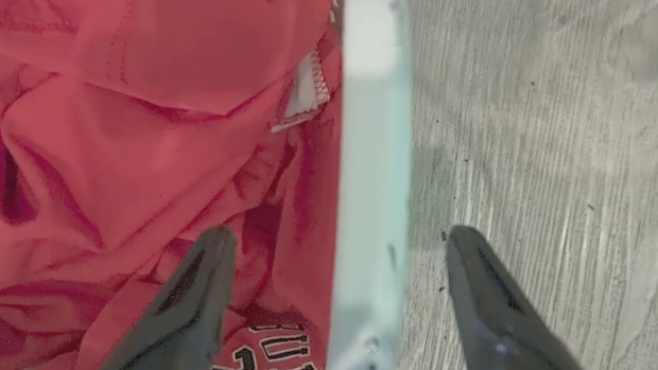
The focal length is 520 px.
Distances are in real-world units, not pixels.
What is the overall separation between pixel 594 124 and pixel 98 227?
0.217m

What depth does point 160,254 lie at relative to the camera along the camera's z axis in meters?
0.186

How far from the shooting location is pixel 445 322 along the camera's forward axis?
25.9cm

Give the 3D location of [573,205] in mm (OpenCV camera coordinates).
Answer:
(116, 9, 249)

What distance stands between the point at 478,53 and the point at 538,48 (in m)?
0.028

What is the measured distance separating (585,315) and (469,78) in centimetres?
12.7

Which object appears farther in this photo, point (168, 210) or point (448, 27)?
point (448, 27)

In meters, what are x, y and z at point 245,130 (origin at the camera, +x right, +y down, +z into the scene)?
(-0.028, -0.018, 0.172)

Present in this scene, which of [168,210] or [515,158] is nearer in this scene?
[168,210]

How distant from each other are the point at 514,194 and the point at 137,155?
0.569 ft

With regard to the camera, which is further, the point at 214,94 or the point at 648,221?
the point at 648,221

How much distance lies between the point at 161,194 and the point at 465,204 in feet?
0.481

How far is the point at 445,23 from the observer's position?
0.248 m

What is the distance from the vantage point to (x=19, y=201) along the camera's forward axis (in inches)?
7.41

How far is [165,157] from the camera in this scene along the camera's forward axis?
0.553ft

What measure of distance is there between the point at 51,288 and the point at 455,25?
0.680 feet

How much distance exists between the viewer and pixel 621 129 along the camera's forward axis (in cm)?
24.1

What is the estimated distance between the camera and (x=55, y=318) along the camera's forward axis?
20.3 cm

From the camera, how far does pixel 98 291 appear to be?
19.6 cm

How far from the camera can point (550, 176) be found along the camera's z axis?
249 mm

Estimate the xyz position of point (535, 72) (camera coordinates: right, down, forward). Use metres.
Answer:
(0.097, -0.053, 0.244)
